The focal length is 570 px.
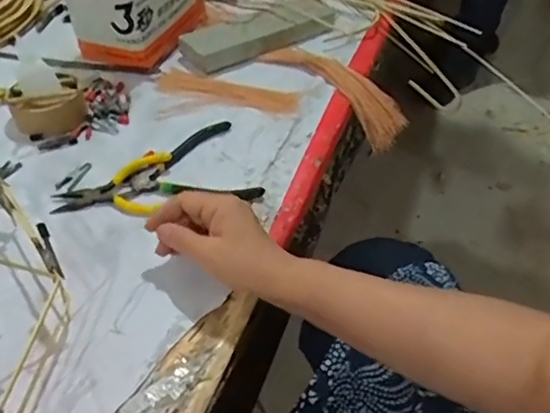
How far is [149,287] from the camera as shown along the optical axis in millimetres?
494

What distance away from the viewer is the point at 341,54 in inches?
30.45

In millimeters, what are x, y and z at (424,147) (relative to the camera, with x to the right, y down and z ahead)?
(418, -164, 1581)

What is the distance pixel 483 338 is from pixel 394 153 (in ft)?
3.757

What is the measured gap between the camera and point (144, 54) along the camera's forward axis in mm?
714

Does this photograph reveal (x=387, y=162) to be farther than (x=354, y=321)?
Yes

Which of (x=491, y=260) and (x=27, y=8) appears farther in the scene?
(x=491, y=260)

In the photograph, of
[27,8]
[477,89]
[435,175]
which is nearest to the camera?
[27,8]

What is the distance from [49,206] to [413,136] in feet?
3.787

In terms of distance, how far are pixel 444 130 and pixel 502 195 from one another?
0.251 meters

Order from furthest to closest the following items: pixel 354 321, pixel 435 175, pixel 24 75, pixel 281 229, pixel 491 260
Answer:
pixel 435 175, pixel 491 260, pixel 24 75, pixel 281 229, pixel 354 321

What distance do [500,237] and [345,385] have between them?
1.043m

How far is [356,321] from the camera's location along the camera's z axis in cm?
43.7

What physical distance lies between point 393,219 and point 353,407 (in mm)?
1080

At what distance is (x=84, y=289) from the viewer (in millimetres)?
496

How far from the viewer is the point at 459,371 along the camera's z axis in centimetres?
41.1

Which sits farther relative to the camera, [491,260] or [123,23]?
[491,260]

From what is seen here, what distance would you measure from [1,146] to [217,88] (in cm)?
25.5

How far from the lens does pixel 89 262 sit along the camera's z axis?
51.6 centimetres

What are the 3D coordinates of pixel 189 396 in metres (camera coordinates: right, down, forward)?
(-0.064, 0.143, 0.427)

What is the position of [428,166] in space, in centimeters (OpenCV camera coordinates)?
(43.5, -11.4, 160.3)

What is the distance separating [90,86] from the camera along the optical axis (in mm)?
712

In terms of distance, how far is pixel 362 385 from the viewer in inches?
20.52
